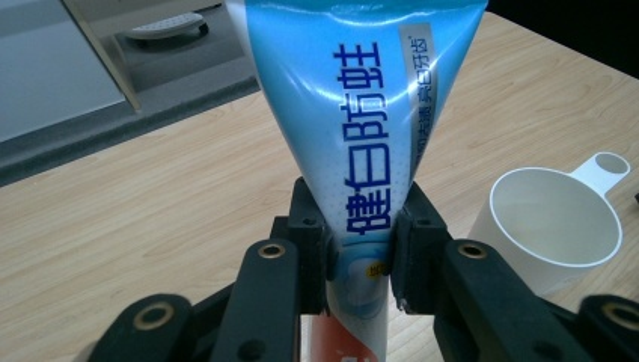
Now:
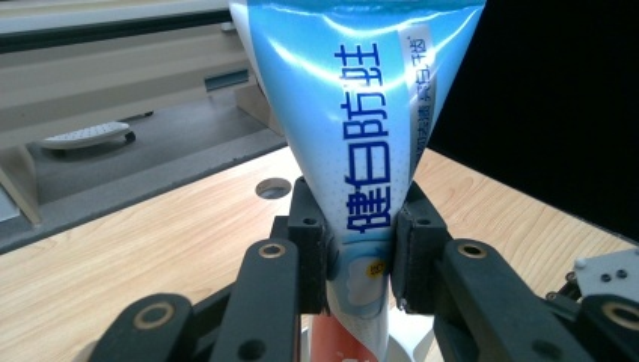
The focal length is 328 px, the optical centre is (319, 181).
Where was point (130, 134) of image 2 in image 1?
[204, 26]
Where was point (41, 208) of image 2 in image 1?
[138, 96]
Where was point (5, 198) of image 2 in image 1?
[113, 83]
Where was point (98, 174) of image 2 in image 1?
[180, 65]
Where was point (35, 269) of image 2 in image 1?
[217, 130]
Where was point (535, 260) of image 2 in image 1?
out of view
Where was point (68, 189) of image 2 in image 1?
[157, 79]
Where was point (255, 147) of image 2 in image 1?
hidden
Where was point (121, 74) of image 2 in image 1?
out of view
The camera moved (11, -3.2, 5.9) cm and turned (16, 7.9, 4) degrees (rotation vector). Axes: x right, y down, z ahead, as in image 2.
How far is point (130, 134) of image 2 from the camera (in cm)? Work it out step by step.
In image 1: (204, 26)
Lens distortion: small
Without the rotation = (204, 26) rotated by (-16, -7.9, -4) degrees = (155, 131)
Disparity in x = 155 - 130 = 25 px
Pixels from centre = 155 - 319 = -164 px
Depth = (focal length * move right - pixels from centre * move ahead) / disparity = (328 * 11 - (-164) * 5.9) / 25 = (3608 - (-967.6)) / 25 = 4575.6 / 25 = 183.0 cm
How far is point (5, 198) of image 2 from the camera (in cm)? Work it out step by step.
In image 1: (113, 83)
Lens distortion: small
Without the rotation = (113, 83) rotated by (-16, -7.9, -4) degrees = (50, 189)
Disparity in x = 50 - 5 = 45 px
Pixels from centre = 50 - 319 = -269 px
Depth = (focal length * move right - pixels from centre * move ahead) / disparity = (328 * 11 - (-269) * 5.9) / 45 = (3608 - (-1587.1)) / 45 = 5195.1 / 45 = 115.4 cm
